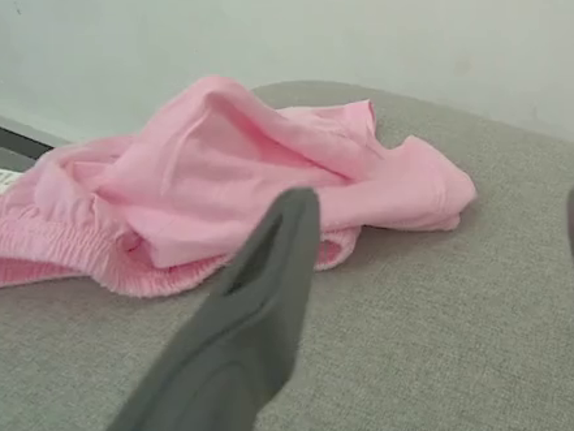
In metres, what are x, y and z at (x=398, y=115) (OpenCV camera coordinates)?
(0.089, -0.081, 0.514)

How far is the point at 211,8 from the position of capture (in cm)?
83.4

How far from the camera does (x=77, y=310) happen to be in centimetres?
34.1

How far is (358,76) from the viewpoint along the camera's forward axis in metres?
0.750

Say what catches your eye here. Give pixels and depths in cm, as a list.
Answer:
- garment (210, 182): 31.6 cm

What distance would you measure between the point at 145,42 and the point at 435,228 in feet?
2.238

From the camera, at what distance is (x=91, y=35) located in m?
0.996

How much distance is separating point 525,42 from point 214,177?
424 millimetres

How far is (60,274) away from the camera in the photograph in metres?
0.344

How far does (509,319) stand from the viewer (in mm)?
301

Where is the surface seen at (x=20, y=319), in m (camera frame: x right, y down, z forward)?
(-0.119, 0.047, 0.343)

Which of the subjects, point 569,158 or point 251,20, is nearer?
point 569,158

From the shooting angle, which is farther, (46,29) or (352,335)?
(46,29)

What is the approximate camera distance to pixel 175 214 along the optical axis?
0.327m

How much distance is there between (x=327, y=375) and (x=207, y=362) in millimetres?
221

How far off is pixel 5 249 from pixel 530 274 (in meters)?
0.251

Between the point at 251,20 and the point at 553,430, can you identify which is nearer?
the point at 553,430

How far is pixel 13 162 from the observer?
130.5cm
